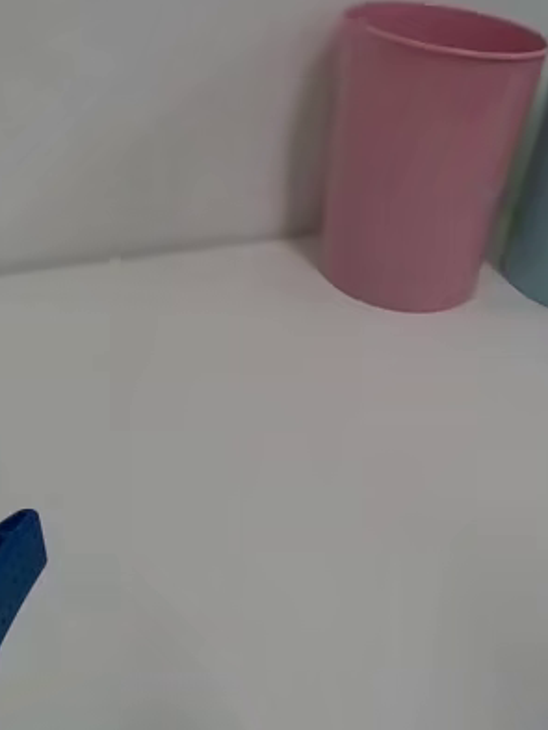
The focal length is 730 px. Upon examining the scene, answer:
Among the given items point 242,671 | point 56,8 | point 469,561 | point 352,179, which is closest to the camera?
point 242,671

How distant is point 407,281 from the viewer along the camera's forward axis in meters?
0.60

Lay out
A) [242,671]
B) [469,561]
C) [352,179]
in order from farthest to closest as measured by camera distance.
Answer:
[352,179] → [469,561] → [242,671]

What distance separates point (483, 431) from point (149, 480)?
0.23 metres

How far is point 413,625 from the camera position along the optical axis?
1.187 ft

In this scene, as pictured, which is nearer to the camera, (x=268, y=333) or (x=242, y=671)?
(x=242, y=671)

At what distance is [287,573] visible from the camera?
1.264 ft

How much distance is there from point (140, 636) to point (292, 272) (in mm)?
380

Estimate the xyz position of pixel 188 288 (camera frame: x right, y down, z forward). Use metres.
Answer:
(-0.071, -0.065, 0.617)

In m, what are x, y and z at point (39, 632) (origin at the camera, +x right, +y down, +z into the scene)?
(-0.107, 0.122, 0.349)

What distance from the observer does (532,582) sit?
0.39 m

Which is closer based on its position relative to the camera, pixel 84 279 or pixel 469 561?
pixel 469 561

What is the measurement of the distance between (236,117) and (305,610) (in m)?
0.41

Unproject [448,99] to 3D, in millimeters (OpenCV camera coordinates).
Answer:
(125, -191, 507)

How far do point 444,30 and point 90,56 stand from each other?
0.30 m

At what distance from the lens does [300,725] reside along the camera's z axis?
1.040 feet

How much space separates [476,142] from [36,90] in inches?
12.97

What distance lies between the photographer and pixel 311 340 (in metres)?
0.57

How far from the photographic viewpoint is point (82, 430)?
46.9 cm

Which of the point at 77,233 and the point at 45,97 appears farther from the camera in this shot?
the point at 77,233

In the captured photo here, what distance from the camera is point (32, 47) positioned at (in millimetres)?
520

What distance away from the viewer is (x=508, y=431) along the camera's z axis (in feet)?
1.63

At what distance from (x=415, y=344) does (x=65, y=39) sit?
0.35m
